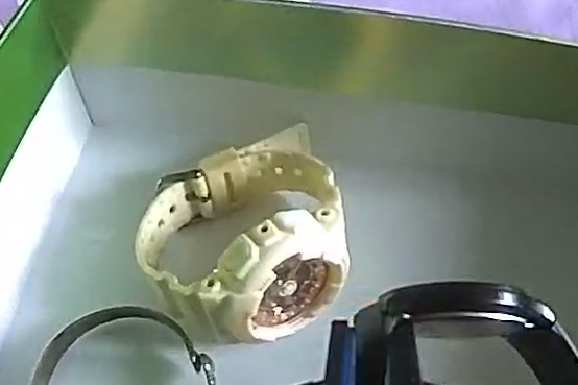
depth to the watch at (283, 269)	18.0cm.
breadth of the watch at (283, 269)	6.1cm.
